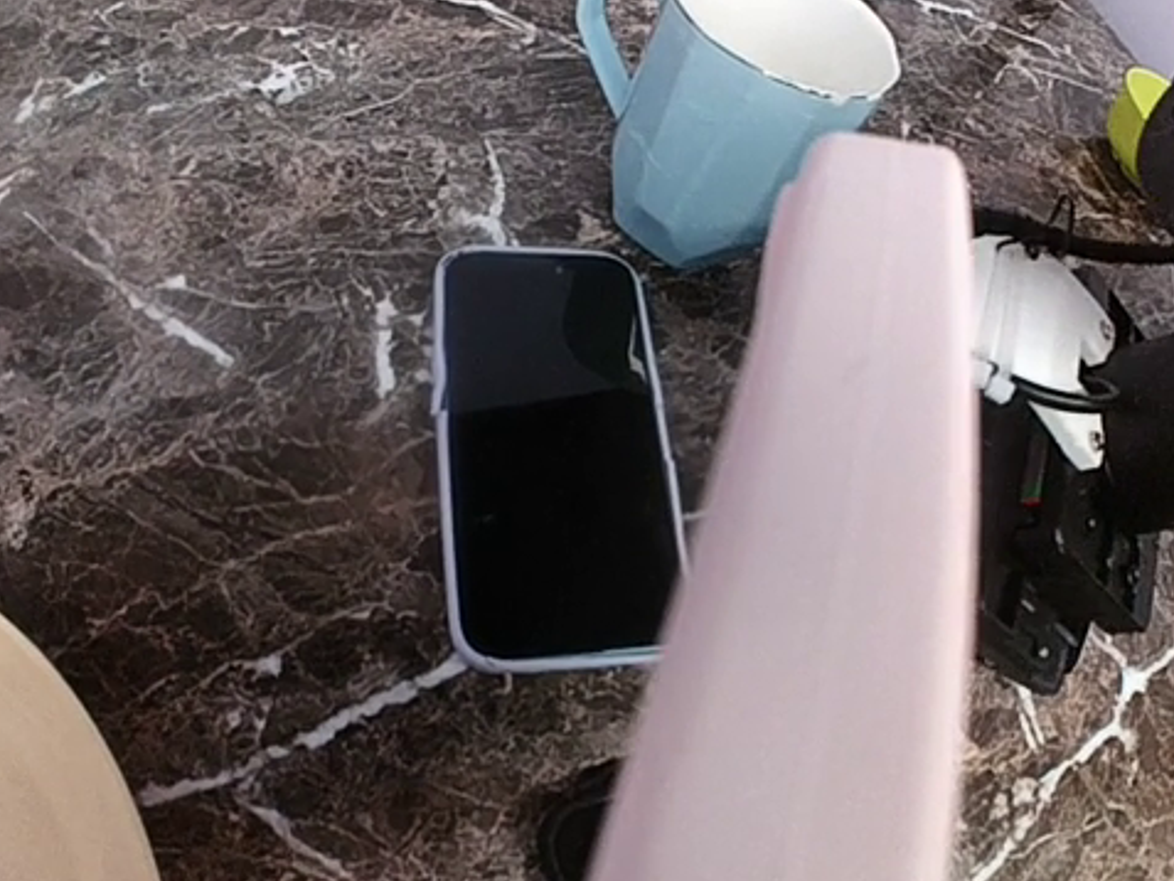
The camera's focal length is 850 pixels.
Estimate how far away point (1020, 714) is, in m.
0.299
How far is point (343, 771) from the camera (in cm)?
21.3
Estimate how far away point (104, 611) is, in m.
0.205
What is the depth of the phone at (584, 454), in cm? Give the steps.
Actual span ≈ 7.5 cm
Edge pixels: (440, 464), (668, 449)
Span in the image = √((668 − 440)² + (464 − 449)²) = 228 px
Distance = focal length × actual span / span in the image = 850 × 7.5 / 228 = 28.0 cm
